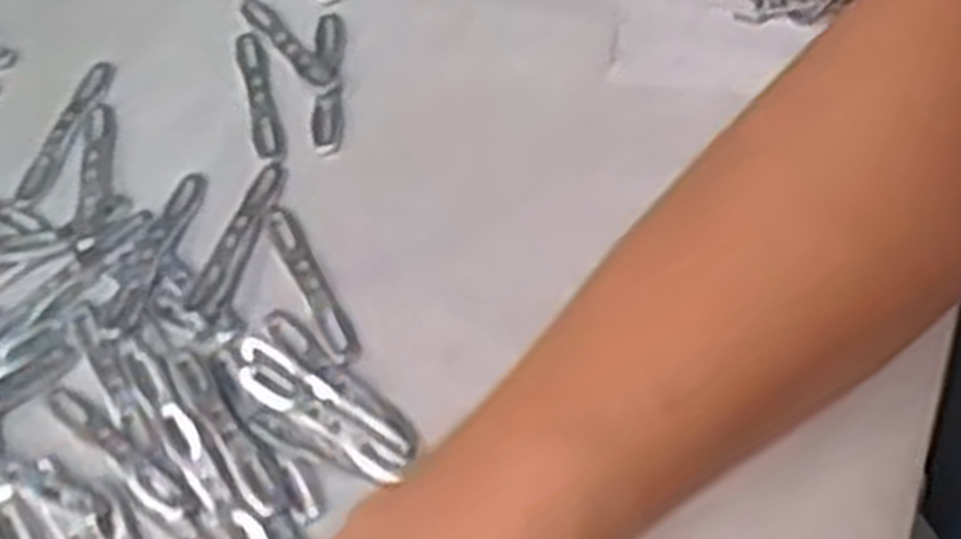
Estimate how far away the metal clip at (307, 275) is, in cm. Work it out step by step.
Edges: (272, 211), (350, 362)
True size: about 5.5 cm
Size in pixels = sqrt((350 - 272)^2 + (362 - 211)^2) = 170 px
Focal length: about 1310 px
Depth = focal length * true size / size in pixels = 1310 * 5.5 / 170 = 42.4 cm
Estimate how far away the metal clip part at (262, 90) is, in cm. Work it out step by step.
Edges: (248, 32), (273, 162)
True size: about 4.9 cm
Size in pixels = sqrt((273 - 248)^2 + (162 - 32)^2) = 132 px
Depth = focal length * true size / size in pixels = 1310 * 4.9 / 132 = 48.6 cm
